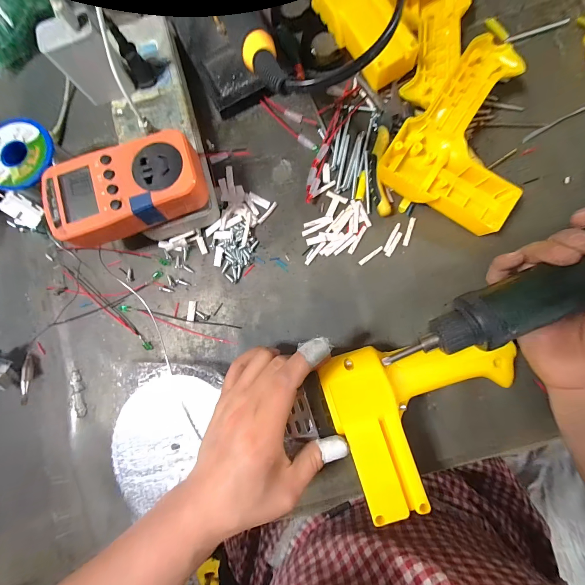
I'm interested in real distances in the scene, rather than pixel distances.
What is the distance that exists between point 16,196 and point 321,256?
297 millimetres

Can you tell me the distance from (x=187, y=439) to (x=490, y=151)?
15.58 inches

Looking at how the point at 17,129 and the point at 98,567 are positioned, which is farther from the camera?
the point at 17,129

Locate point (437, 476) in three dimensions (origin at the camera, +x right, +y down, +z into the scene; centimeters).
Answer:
(16.2, 20.4, 31.5)

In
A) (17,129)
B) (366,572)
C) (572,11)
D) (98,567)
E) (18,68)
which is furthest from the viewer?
(18,68)

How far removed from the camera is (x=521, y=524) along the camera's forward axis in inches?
12.29

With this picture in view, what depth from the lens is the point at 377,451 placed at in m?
0.21

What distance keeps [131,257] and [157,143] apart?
4.68 inches

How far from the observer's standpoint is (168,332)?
0.908 ft

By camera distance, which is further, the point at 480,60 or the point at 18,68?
the point at 18,68

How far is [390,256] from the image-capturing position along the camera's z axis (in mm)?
271

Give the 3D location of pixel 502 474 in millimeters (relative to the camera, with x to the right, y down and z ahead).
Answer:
(244, 212, 330)

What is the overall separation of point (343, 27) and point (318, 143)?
101 millimetres

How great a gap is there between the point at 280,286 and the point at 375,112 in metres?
0.20

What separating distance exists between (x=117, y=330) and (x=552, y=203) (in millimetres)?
435

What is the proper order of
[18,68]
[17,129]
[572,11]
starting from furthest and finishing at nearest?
[18,68], [572,11], [17,129]

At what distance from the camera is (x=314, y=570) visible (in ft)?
0.76

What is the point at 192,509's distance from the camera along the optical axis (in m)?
0.18

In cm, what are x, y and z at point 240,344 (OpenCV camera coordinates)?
(-5.0, 4.9, 27.1)

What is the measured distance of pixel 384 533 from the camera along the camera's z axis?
23.1 centimetres

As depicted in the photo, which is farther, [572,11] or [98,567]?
[572,11]

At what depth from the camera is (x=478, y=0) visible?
30.0cm

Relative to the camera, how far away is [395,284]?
26.8cm
